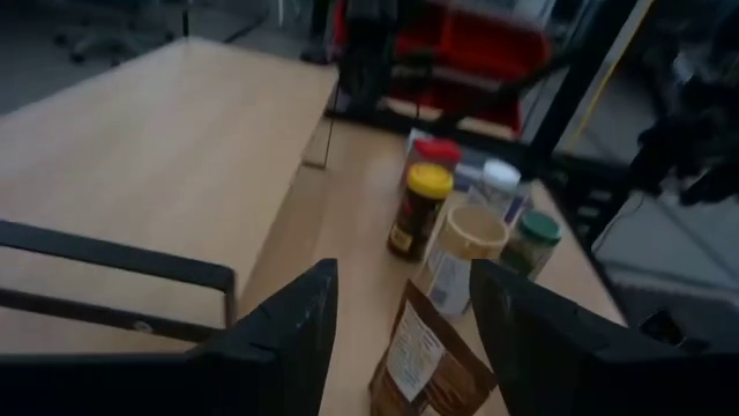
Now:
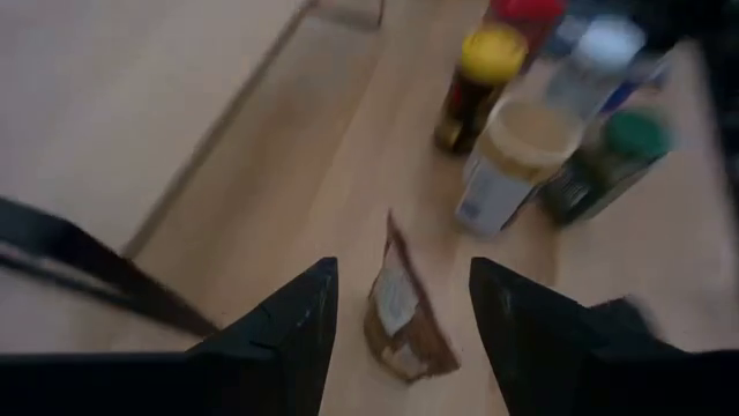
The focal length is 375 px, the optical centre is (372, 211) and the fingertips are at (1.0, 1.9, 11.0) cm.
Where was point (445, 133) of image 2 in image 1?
[398, 242]
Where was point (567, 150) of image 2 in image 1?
[505, 237]
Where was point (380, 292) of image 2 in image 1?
[393, 364]
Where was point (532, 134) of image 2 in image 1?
[478, 229]
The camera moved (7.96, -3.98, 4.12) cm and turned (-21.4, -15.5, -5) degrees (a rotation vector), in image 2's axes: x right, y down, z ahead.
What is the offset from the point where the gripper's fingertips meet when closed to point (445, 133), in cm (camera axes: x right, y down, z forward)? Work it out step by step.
Match in image 1: (398, 242)
Lens distortion: small
With the camera's turn undone = (398, 242) rotated by (21.4, 15.5, 5) degrees = (512, 103)
Shift in x = 512 − 445 = 67 px
Pixels from centre = 512 − 372 = 140 px
Depth = (focal length × move right − pixels from centre × move ahead) ÷ shift = (375 × 7.96 − 140 × 4.12) ÷ 67 = (2985 − 576.8) ÷ 67 = 2408.2 ÷ 67 = 35.9 cm
Right of the camera = (x − centre x) × depth ÷ focal length = (445 − 372) × 35.9 ÷ 375 = 7.0 cm
Down from the camera = (y − centre y) × depth ÷ focal length = (133 − 211) × 35.9 ÷ 375 = -7.5 cm
From the fingertips = (right, down, depth) − fingertips = (7.0, -7.5, 35.9) − (1.0, 1.9, 11.0) = (6.0, -9.4, 24.9) cm
If I closed now, would that point be between the fingertips? no
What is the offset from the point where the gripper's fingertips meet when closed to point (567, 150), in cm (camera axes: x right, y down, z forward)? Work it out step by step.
Match in image 1: (505, 237)
Lens distortion: small
With the camera's turn undone = (505, 237) rotated by (21.4, 15.5, 5) degrees = (648, 105)
Shift in x = 648 − 567 = 81 px
Pixels from centre = 648 − 372 = 276 px
Depth = (focal length × move right − pixels from centre × move ahead) ÷ shift = (375 × 7.96 − 276 × 4.12) ÷ 81 = (2985 − 1137.12) ÷ 81 = 1847.88 ÷ 81 = 22.8 cm
Right of the camera = (x − centre x) × depth ÷ focal length = (567 − 372) × 22.8 ÷ 375 = 11.9 cm
Down from the camera = (y − centre y) × depth ÷ focal length = (150 − 211) × 22.8 ÷ 375 = -3.7 cm
From the fingertips = (right, down, depth) − fingertips = (11.9, -3.7, 22.8) − (1.0, 1.9, 11.0) = (10.9, -5.6, 11.8) cm
If I closed now, would that point be between the fingertips? no
